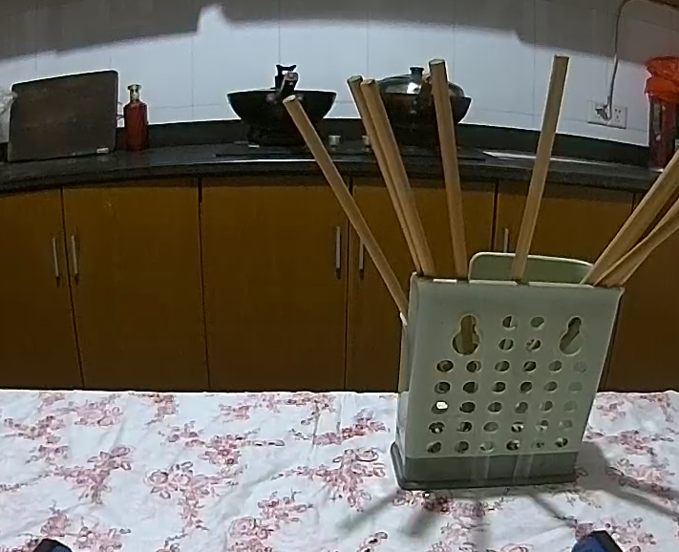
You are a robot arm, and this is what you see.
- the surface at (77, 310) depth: 1.53 m
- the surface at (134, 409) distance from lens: 0.46 m
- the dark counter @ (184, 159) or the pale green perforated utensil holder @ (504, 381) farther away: The dark counter
